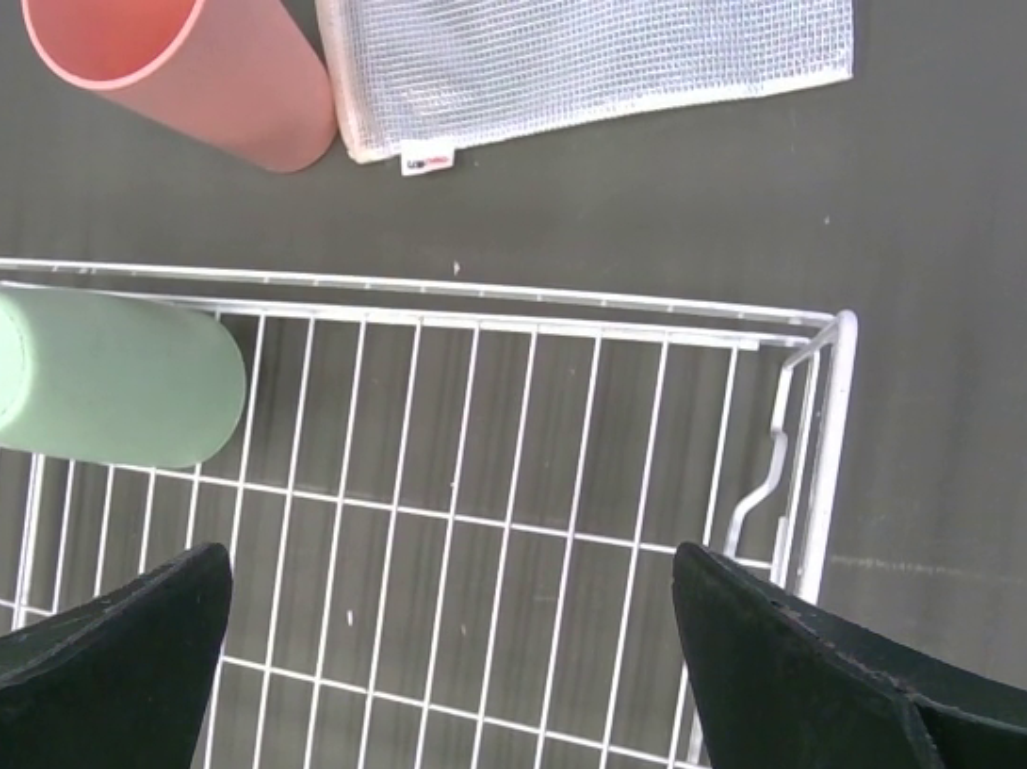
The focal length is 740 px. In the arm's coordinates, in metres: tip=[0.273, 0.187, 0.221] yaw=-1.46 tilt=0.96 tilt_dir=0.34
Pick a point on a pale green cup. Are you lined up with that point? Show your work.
Pale green cup: pixel (51, 372)
Where the gripper would land if it went straight down: (591, 525)
Error right in the image ~ -0.169 m
Error up in the image ~ 0.055 m
Image right, in the arm's axes = (cos(yaw), sin(yaw)) = (cos(-1.46), sin(-1.46)) = (0.111, -0.994)
Image up, in the arm's axes = (-sin(yaw), cos(yaw)) = (0.994, 0.111)
Move = error right * image right + error up * image up = -0.169 * (0.111, -0.994) + 0.055 * (0.994, 0.111) = (0.036, 0.174) m
New position = tip + move = (0.273, 0.187) + (0.036, 0.174) = (0.309, 0.361) m
Length of the move = sqrt(0.036**2 + 0.174**2) = 0.178 m
Lined up (within 0.02 m)? 0.178 >= 0.02, so no
